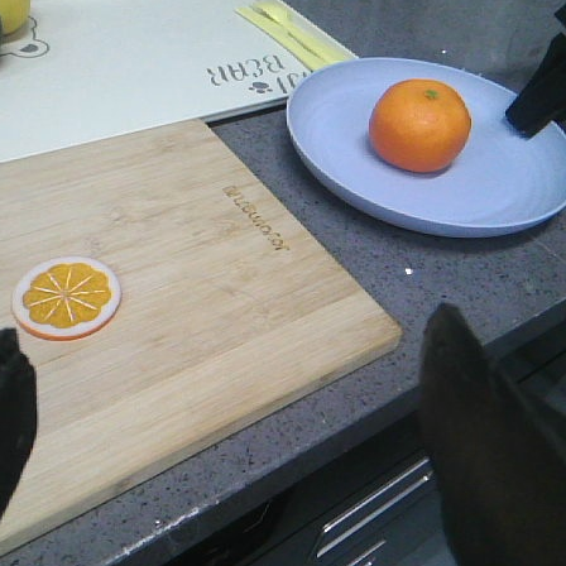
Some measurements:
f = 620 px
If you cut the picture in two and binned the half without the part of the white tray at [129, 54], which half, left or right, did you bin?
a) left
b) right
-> b
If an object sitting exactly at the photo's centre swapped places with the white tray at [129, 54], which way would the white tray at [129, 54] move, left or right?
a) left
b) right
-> b
